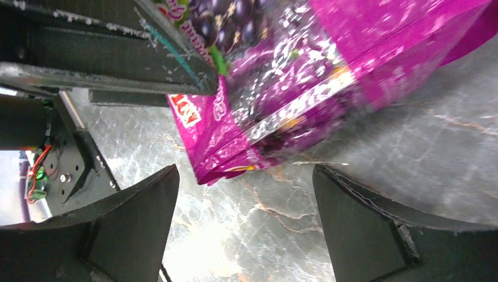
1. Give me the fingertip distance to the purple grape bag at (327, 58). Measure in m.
0.081
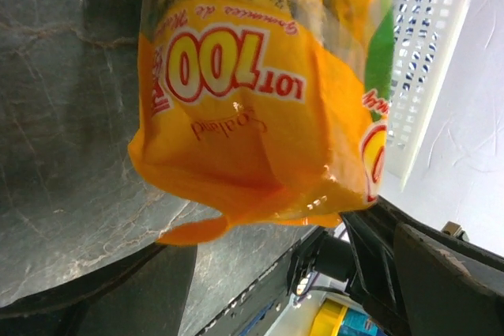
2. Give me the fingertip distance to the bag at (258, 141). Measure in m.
0.064
